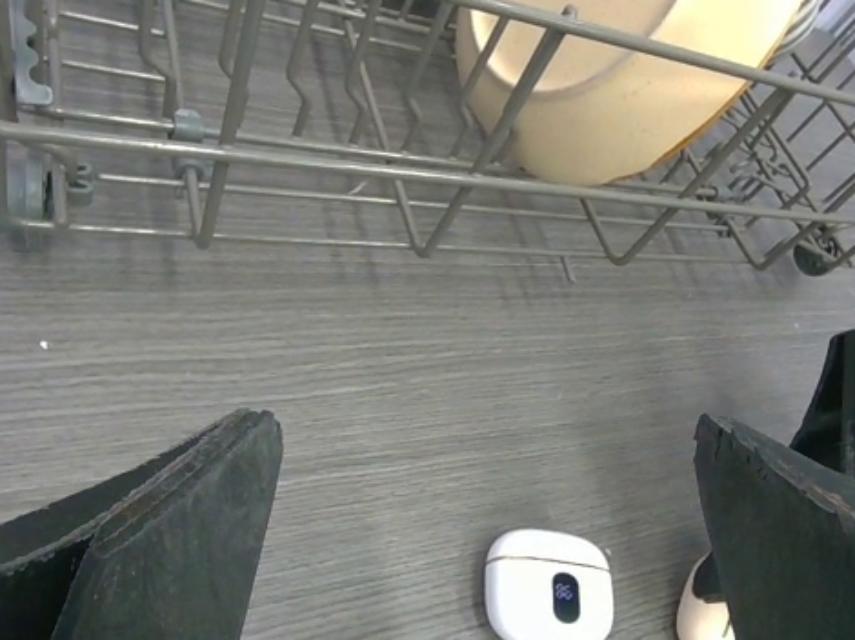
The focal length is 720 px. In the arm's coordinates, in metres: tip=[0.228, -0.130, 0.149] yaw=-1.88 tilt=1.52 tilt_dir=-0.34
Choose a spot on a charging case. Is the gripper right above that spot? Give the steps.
Charging case: pixel (548, 579)
Going straight down, the gripper lands at: (319, 608)
Error right in the image ≈ 0.079 m
Error up in the image ≈ 0.014 m
Image right, in the arm's axes = (cos(yaw), sin(yaw)) = (cos(-1.88), sin(-1.88)) = (-0.304, -0.953)
Image up, in the arm's axes = (-sin(yaw), cos(yaw)) = (0.953, -0.304)
Move = error right × image right + error up × image up = 0.079 × (-0.304, -0.953) + 0.014 × (0.953, -0.304) = (-0.011, -0.080) m
New position = tip + move = (0.228, -0.130) + (-0.011, -0.080) = (0.217, -0.210) m
Length of the move = √((-0.011)² + (-0.080)²) = 0.081 m
Lined up (within 0.02 m)? 0.081 ≥ 0.02, so no
